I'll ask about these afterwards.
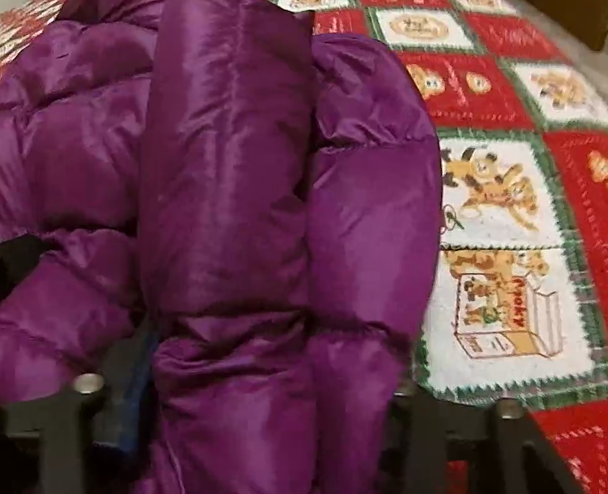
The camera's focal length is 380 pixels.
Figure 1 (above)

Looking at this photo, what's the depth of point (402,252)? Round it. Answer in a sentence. It's about 11 cm away.
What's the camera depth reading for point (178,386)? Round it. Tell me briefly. Roughly 9 cm.
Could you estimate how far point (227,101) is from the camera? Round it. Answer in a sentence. It's about 10 cm away.
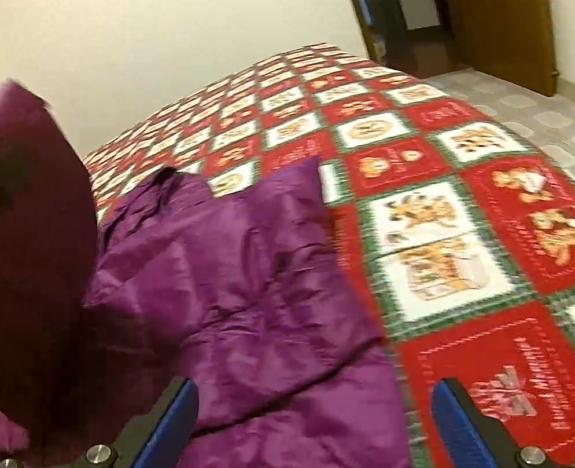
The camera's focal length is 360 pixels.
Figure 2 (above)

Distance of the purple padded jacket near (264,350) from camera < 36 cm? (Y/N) Y
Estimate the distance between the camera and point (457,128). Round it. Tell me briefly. About 33 cm.
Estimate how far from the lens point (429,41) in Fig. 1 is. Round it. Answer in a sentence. Its depth is about 26 cm.
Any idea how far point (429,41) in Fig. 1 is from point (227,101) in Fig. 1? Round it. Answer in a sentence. It's about 23 cm.
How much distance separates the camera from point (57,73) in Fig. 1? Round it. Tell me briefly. Roughly 13 cm from the viewpoint.
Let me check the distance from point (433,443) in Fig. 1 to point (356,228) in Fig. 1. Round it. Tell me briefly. Around 7 cm.
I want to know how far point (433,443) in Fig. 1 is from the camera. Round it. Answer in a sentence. It's 7 cm away.
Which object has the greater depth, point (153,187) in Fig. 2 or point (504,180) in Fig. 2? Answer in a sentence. Point (153,187) in Fig. 2 is more distant.
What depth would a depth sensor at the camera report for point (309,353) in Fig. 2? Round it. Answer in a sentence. The camera is 17 cm from point (309,353) in Fig. 2.
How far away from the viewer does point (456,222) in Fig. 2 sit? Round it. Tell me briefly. Looks like 23 cm.
